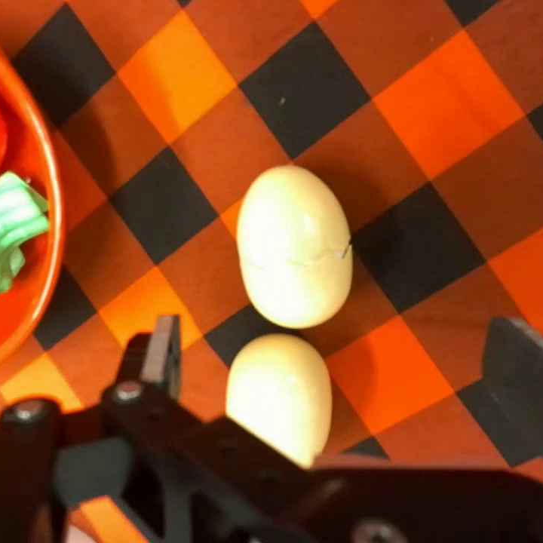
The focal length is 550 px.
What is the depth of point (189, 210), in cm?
25.5
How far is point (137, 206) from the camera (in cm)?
26.2
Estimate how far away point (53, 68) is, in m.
0.259
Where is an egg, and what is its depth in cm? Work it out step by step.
Location: (290, 227)
Edges: (283, 165), (305, 326)
Size in pixels = √((305 − 283)² + (326 − 165)²) = 162 px
True size ≈ 6.0 cm
Depth = focal length × true size / size in pixels = 550 × 6.0 / 162 = 20.4 cm
